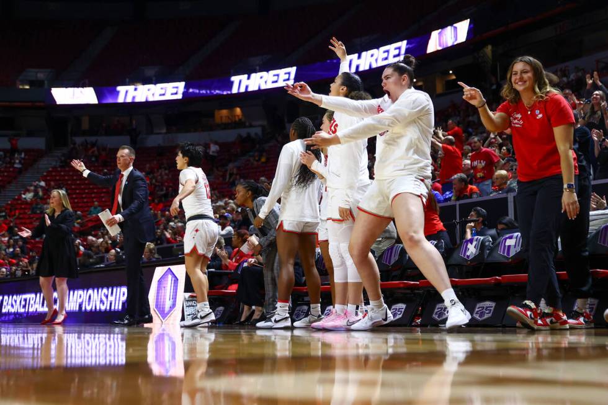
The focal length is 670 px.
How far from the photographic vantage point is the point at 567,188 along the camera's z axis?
3.60 m

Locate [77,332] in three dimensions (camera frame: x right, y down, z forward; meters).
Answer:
(-1.59, 0.92, 4.74)

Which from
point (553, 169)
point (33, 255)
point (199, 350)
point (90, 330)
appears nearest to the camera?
point (199, 350)

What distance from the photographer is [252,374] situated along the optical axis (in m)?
1.72

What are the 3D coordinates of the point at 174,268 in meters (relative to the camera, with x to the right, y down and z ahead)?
(-1.42, 0.72, 7.38)

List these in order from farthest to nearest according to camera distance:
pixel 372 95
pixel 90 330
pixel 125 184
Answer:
pixel 372 95 > pixel 125 184 > pixel 90 330

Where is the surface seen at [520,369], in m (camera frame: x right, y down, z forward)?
(0.56, 0.43, 1.73)

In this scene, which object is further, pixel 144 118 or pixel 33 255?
pixel 144 118

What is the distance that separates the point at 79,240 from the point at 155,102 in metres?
10.2

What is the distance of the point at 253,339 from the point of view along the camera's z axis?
3.38 metres

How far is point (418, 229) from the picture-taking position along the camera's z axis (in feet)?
11.9

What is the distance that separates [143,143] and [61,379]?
91.9 feet

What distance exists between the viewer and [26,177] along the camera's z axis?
87.7 ft

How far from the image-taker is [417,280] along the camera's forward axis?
5965 mm

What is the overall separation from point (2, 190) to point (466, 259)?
24517 mm

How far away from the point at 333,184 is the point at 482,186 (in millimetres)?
4035

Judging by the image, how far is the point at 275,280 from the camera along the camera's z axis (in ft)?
19.9

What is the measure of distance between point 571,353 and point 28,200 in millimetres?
25248

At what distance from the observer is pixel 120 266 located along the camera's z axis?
8.55 m

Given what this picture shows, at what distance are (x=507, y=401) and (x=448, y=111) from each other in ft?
65.0

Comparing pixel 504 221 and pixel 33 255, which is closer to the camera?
pixel 504 221

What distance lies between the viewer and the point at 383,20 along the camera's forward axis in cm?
2459

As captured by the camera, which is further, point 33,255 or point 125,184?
point 33,255
